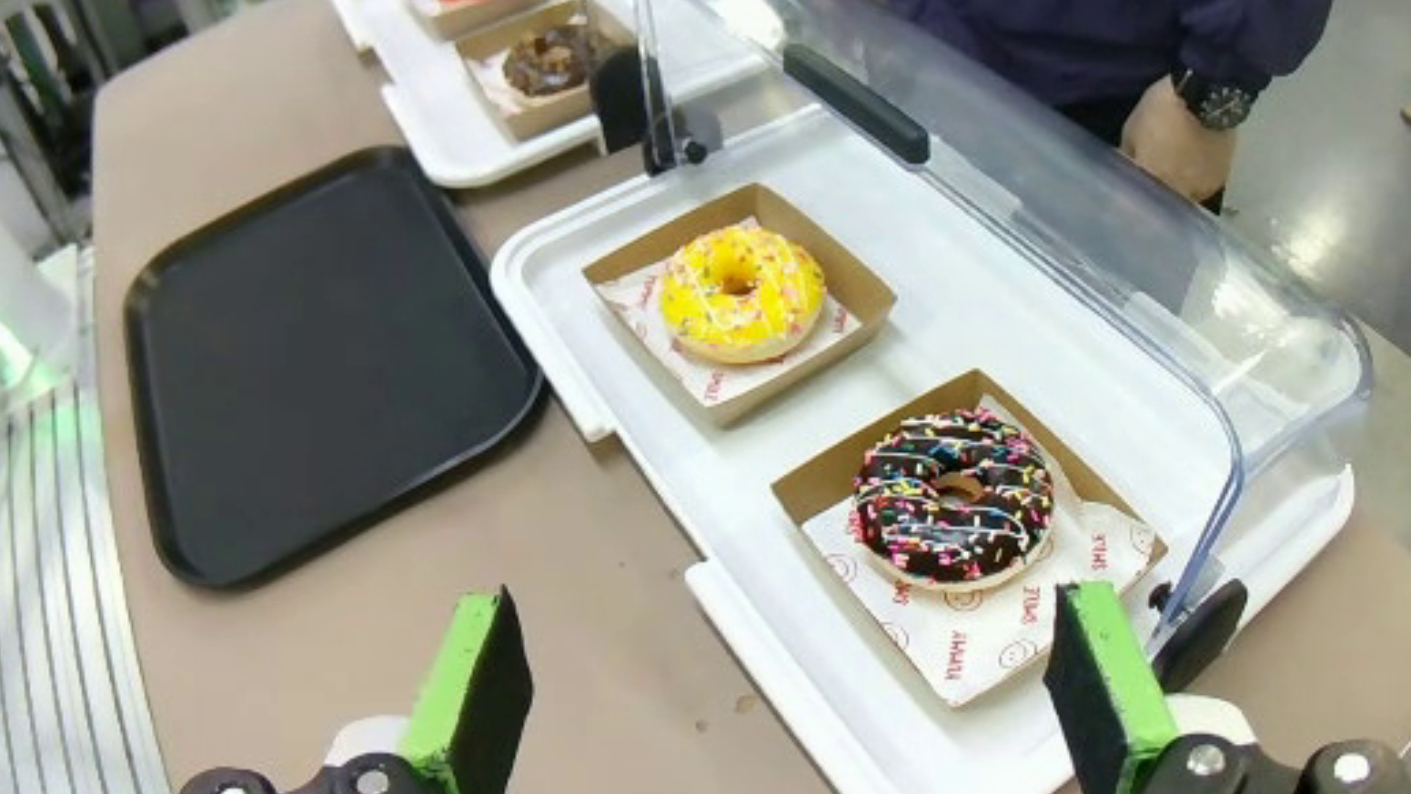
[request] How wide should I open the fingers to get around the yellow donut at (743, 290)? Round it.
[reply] 9 cm, roughly.
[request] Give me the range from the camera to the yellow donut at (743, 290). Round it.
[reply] Roughly 57 cm.
